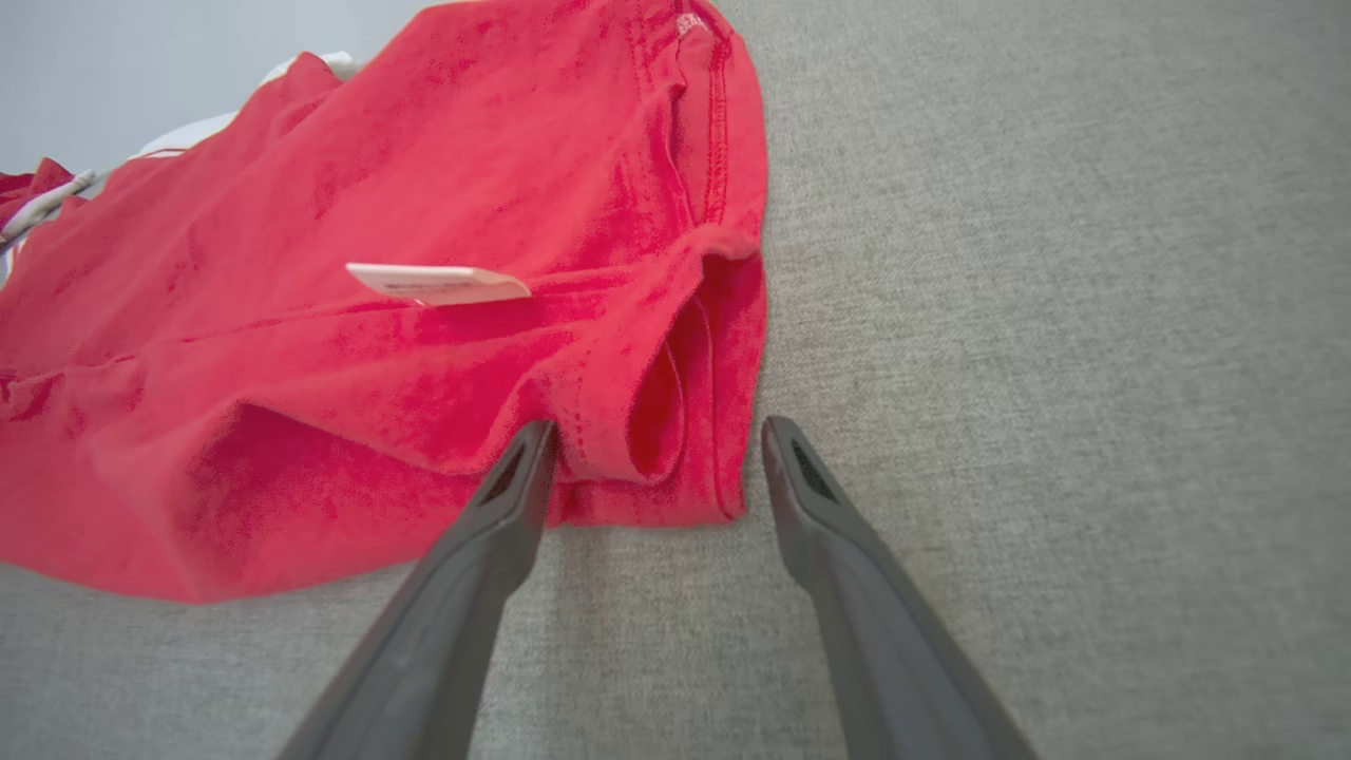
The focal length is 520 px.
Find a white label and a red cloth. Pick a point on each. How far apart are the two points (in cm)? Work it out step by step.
White label: pixel (438, 286), depth ≈ 13.0 cm
Red cloth: pixel (265, 415), depth ≈ 13.8 cm
Difference in the image plane ≈ 6.1 cm
Depth difference = 13.8 - 13.0 = 0.8 cm
Distance = √(difference in the image plane² + depth difference²) = √(6.1² + 0.8²) = 6.2 cm
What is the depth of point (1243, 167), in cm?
11.3
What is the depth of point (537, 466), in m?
0.098
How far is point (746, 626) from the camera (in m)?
0.098
